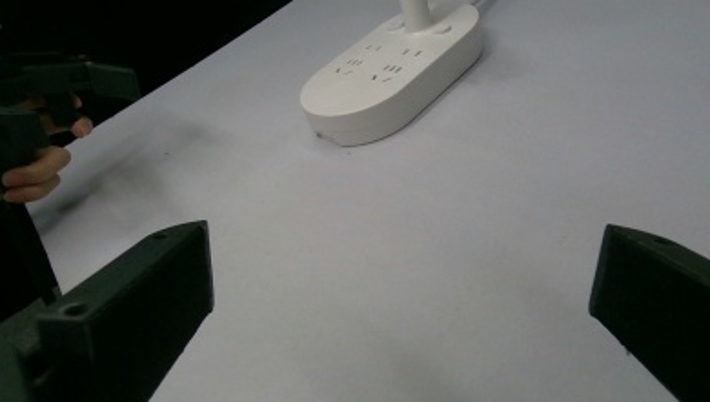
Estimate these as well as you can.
Prompt: Relative to the camera, is point (365, 382) nearer than point (182, 148)? True or false?
Response: true

Prompt: Point (550, 184) — depth in cm?
Response: ~21.9 centimeters

Prompt: For my depth test, please say which of point (20, 173) and point (195, 71) is the farther object.
Response: point (195, 71)

Prompt: Looking at this photo, what's the depth of point (598, 359) in cm?
Response: ~15.3 centimeters

Prompt: Tell me the distance from the viewpoint to point (550, 271). (Unit: cm)
Response: ~18.4 centimeters

Prompt: Work out how far point (365, 382) is from point (550, 184). (Unit: cm)
Response: ~14.5 centimeters

Prompt: What is the direct line distance between point (182, 148) and point (195, 71) in cm?
Response: ~20.3 centimeters

